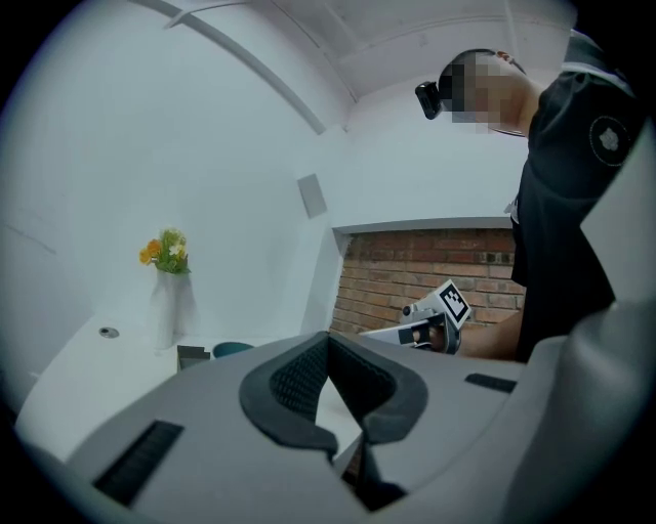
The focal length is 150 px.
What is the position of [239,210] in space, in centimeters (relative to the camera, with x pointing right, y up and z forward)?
(-37.1, 21.5, 58.1)

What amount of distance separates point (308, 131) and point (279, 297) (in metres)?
1.050

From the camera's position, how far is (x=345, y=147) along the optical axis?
927 millimetres

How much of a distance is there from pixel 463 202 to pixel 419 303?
0.535 m

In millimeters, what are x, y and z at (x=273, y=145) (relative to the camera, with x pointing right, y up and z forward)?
(-284, 600, 667)

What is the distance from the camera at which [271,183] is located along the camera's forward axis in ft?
2.249

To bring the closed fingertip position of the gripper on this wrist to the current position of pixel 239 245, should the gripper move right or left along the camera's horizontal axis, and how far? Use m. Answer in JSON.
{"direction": "left", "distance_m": 0.377}

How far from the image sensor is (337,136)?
857 millimetres

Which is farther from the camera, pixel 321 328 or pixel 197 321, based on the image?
pixel 321 328

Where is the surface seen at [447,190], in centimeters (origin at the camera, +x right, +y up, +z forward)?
(49.5, 29.4, 51.7)

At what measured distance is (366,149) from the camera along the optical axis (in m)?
0.867

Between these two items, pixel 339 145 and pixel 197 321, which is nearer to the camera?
pixel 197 321

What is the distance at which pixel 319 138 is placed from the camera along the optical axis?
2.840 feet

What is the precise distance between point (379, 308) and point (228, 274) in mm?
682

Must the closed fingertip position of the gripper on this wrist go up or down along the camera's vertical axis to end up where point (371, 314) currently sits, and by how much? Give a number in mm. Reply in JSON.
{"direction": "down", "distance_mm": 204}

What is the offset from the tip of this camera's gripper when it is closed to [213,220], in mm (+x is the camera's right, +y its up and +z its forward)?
(-445, 210, 394)

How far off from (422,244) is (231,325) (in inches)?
36.46

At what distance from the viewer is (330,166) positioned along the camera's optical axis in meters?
0.809

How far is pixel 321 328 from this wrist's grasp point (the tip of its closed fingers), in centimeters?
74.7

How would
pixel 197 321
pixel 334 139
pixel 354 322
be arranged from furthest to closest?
pixel 334 139
pixel 354 322
pixel 197 321

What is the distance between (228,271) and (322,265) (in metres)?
0.437

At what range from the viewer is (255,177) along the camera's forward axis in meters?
0.621

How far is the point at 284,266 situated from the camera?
2.521 ft

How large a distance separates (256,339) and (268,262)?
363mm

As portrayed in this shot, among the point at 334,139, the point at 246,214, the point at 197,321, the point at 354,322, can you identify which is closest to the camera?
the point at 197,321

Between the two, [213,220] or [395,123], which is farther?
[395,123]

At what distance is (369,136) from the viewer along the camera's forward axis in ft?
2.930
